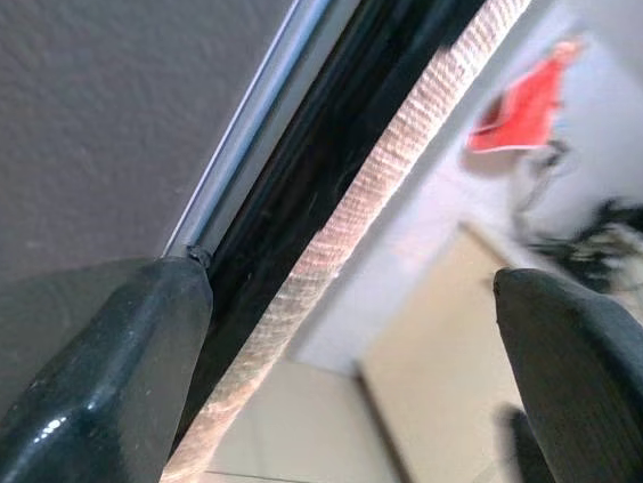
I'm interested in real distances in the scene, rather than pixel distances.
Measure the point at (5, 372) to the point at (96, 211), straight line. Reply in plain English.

I get 1.9 inches.

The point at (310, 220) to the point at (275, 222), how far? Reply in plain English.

It comes to 0.3 inches.

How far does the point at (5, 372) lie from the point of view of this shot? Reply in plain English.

4.2 inches, roughly.

